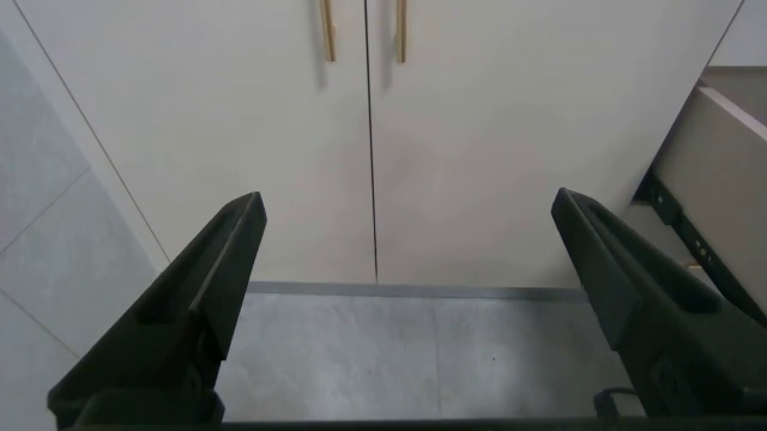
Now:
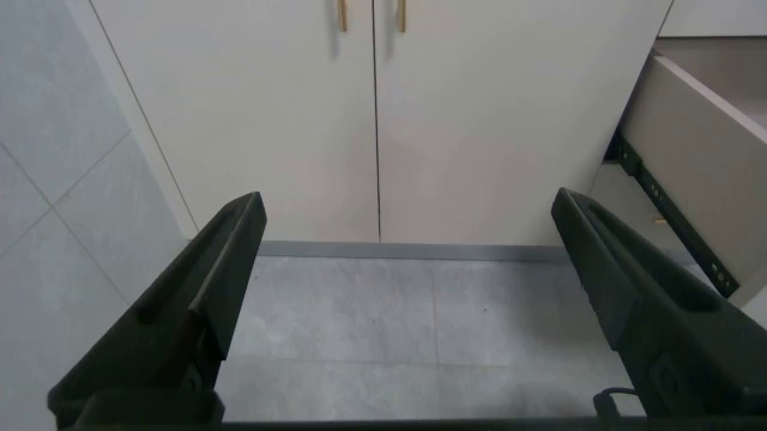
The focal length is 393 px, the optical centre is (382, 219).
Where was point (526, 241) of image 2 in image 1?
[540, 283]
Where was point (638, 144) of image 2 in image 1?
[676, 188]
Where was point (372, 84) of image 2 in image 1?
[366, 119]
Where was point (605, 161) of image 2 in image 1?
[636, 199]
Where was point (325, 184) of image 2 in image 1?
[314, 225]
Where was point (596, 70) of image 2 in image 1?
[630, 104]
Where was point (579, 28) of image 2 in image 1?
[613, 56]
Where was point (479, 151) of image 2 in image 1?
[490, 191]
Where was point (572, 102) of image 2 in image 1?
[599, 139]
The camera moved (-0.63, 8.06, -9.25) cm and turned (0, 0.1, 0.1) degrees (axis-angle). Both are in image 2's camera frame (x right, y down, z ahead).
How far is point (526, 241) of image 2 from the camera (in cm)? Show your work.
In image 1: (540, 283)
Lens distortion: small
Corrected for the turn = (540, 283) rotated by (0, -0.1, -0.1) degrees = (539, 283)
Shift in y = 283 - 241 = 42 px
Pixels from centre = 283 - 219 = 64 px
Depth = (focal length × move down - pixels from centre × move ahead) / shift = (393 × 8.06 - 64 × (-9.25)) / 42 = (3167.58 - (-592)) / 42 = 3759.58 / 42 = 89.5 cm
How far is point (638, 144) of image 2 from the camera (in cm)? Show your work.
In image 1: (676, 188)
Lens distortion: small
Corrected for the turn = (676, 188) rotated by (0, -0.1, -0.1) degrees = (675, 188)
Shift in y = 188 - 144 = 44 px
Pixels from centre = 188 - 219 = -31 px
Depth = (focal length × move down - pixels from centre × move ahead) / shift = (393 × 8.06 - (-31) × (-9.25)) / 44 = (3167.58 - 286.75) / 44 = 2880.83 / 44 = 65.5 cm
